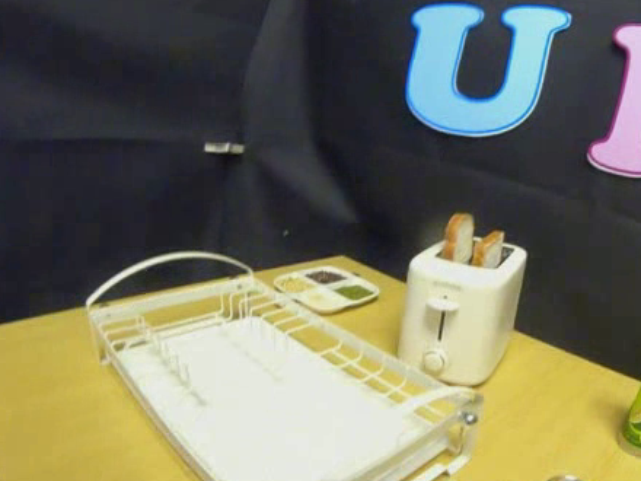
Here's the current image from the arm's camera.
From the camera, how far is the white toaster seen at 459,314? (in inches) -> 19.7
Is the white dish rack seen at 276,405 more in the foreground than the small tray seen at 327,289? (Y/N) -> Y.
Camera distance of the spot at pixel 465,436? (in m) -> 0.393
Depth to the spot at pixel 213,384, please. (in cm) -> 51.4
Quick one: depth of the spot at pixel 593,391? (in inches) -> 20.2
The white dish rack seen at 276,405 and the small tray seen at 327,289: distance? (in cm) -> 33.7
